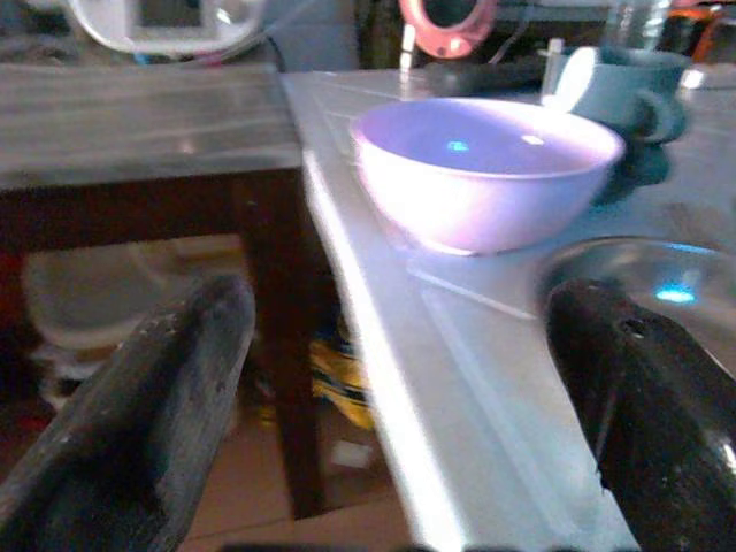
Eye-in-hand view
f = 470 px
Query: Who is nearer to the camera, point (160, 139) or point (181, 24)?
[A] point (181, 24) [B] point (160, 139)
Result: B
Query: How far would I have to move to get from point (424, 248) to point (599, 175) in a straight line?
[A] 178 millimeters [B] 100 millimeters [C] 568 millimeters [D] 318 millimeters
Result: B
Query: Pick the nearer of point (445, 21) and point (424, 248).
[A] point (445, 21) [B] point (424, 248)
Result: B
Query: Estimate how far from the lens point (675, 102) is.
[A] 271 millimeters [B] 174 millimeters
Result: A
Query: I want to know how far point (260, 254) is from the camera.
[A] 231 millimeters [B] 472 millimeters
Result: B
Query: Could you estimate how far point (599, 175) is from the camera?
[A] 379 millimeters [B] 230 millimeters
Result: B
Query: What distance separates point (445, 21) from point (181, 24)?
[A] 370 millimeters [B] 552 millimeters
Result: A
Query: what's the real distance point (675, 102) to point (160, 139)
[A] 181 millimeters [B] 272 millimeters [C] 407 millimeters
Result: C
